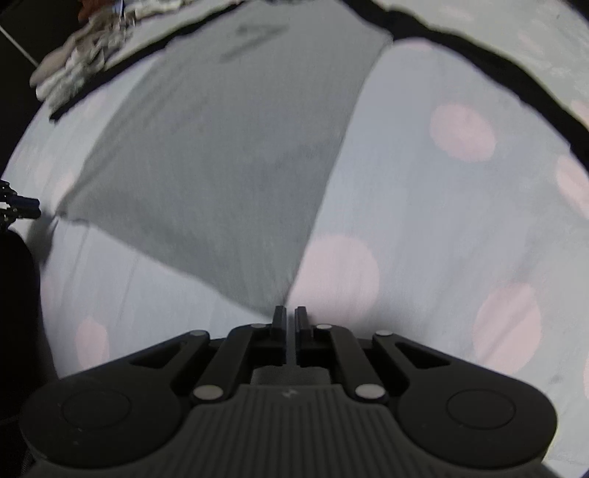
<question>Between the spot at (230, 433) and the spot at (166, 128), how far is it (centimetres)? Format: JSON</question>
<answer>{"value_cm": 36.2}</answer>
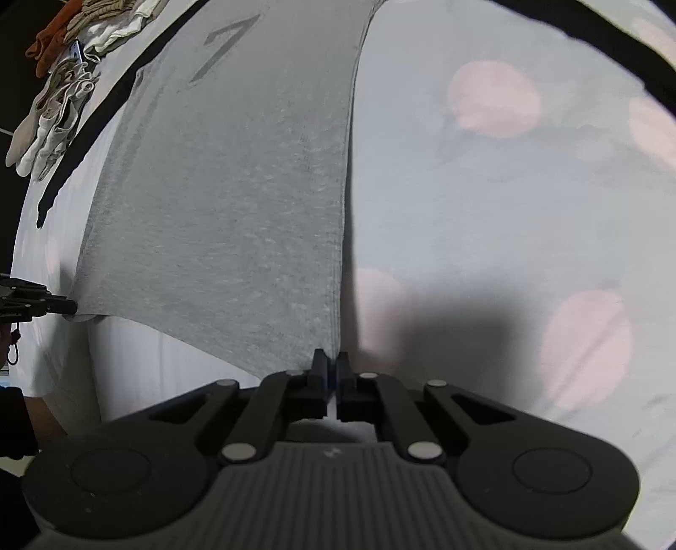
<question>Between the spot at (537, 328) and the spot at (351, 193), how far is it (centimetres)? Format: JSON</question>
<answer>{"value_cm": 15.5}</answer>
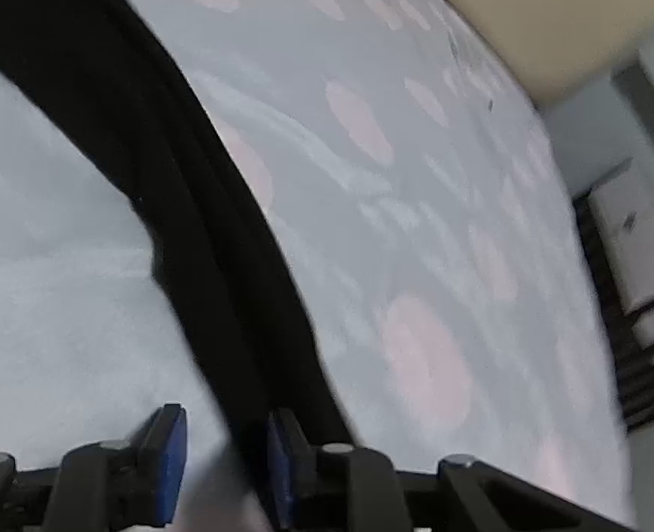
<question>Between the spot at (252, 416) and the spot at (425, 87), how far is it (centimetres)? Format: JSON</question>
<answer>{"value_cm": 48.0}</answer>
